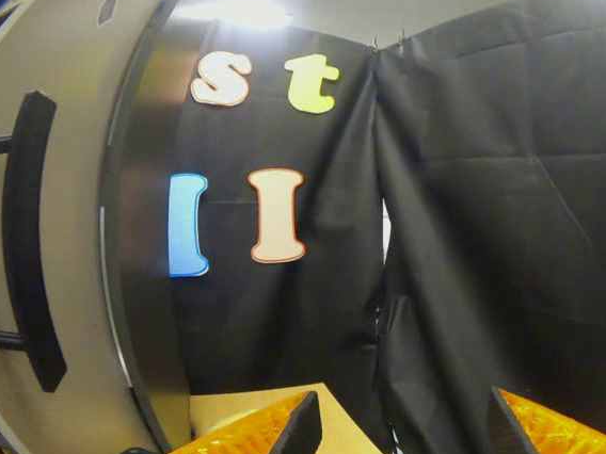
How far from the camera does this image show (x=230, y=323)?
0.915 metres

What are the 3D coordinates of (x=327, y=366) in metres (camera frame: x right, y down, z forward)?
(0.055, 0.498, 1.003)

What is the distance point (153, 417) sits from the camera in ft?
1.040

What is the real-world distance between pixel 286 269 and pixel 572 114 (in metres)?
0.869

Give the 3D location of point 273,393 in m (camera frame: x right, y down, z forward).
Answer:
(-0.112, 0.516, 0.852)

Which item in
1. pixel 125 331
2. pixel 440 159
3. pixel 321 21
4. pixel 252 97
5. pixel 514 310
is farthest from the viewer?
pixel 321 21

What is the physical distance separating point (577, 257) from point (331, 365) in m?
0.810

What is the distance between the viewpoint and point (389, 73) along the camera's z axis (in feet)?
3.568

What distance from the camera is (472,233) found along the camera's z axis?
0.716m

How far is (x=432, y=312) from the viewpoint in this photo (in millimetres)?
786

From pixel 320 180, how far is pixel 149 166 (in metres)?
0.694

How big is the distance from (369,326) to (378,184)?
51.7 cm

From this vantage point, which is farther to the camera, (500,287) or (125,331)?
(500,287)

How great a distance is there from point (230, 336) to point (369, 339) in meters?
0.439

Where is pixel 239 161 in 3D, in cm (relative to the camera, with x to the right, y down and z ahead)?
(-18.9, -21.0, 95.4)

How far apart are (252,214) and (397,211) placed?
41.5cm

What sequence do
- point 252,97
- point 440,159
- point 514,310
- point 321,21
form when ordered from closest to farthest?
point 514,310 < point 440,159 < point 252,97 < point 321,21

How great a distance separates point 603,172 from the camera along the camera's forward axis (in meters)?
0.434

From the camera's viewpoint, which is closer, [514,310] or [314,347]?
[514,310]

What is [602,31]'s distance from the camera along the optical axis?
1.305 feet

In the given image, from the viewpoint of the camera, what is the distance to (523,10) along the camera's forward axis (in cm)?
58.0

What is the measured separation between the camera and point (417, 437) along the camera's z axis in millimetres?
780
